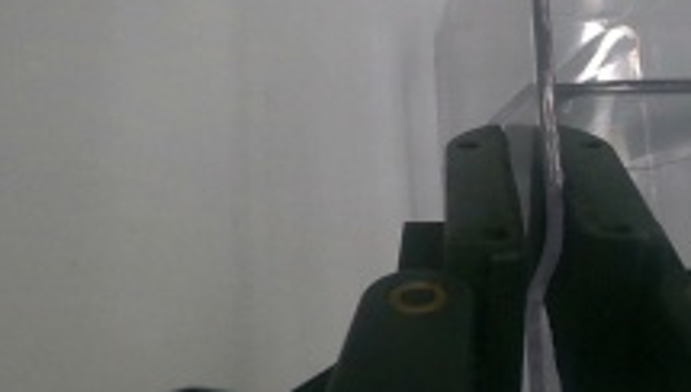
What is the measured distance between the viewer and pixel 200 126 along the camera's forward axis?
199 mm

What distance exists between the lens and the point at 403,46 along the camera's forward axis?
201 mm

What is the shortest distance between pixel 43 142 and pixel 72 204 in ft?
0.061

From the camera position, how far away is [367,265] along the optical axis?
19.4 cm

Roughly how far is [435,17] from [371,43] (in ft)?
0.068

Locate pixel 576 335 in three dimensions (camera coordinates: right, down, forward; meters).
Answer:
(0.022, 0.013, 0.065)

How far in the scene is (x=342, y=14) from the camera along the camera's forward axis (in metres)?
0.202

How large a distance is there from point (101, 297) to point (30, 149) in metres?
0.044

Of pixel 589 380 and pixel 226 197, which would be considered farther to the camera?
pixel 226 197

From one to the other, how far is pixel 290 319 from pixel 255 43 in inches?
3.05

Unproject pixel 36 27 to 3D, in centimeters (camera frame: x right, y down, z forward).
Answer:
(-8.4, -4.7, 20.2)

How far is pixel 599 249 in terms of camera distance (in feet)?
0.208

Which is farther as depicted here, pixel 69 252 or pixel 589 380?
pixel 69 252

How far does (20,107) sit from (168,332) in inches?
2.85

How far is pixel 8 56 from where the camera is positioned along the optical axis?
0.201 metres

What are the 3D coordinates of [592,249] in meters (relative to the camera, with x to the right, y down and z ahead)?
(0.023, 0.005, 0.064)

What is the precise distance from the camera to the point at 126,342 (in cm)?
19.3

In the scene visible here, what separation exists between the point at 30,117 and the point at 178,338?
0.235 feet

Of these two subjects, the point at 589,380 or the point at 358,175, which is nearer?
the point at 589,380

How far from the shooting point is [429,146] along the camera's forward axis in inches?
7.78

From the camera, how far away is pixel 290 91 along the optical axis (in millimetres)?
200
